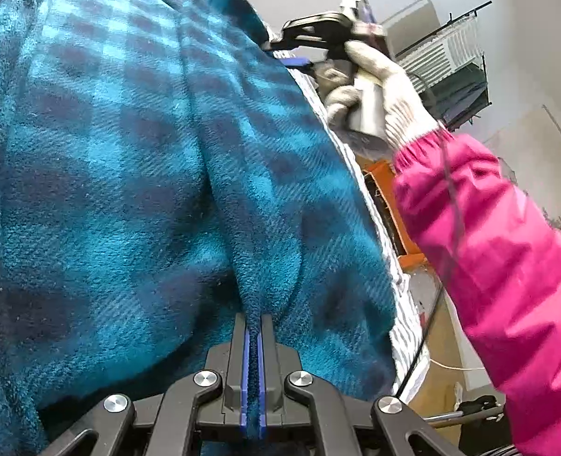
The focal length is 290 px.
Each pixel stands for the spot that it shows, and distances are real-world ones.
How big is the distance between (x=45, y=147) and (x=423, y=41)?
244.4 cm

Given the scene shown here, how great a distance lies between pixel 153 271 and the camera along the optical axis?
0.365ft

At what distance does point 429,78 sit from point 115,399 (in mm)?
2724

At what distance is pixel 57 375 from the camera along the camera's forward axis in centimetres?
6.5

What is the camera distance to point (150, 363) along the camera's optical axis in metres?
0.094

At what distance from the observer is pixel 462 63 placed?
184.8 centimetres

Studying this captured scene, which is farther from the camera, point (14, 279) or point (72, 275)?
point (72, 275)

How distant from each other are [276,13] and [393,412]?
2.190 metres

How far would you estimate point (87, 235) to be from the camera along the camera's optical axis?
9.3cm

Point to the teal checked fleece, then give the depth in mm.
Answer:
[87,164], 101 mm

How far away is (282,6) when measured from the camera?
1563 mm

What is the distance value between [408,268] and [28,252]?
194.7cm

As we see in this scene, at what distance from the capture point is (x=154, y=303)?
105 mm

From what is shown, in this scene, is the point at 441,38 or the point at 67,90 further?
the point at 441,38

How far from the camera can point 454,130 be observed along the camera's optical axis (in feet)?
8.071

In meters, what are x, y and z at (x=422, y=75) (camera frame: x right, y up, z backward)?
(1.223, 1.289, -1.961)

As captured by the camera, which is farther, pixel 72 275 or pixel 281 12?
pixel 281 12

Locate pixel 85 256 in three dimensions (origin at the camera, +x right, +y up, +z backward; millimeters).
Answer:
(-73, -10, -90)
